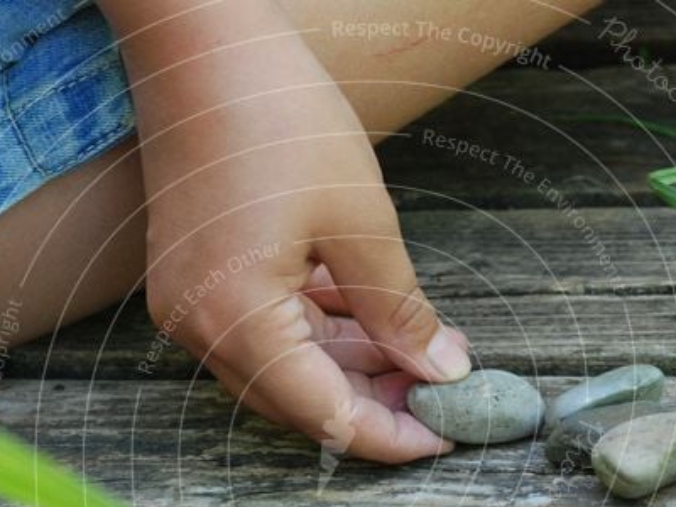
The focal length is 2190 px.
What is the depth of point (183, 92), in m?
0.715
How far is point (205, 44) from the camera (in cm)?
70.4
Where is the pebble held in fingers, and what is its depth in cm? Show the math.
Location: (480, 408)
Edge pixels: (409, 406), (545, 409)
Apparent size = √((545 − 409)² + (409 − 406)²) = 136 px
Real size ≈ 4.5 cm
Depth = focal length × real size / apparent size = 2190 × 4.5 / 136 = 72.5 cm
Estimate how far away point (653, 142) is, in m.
0.901
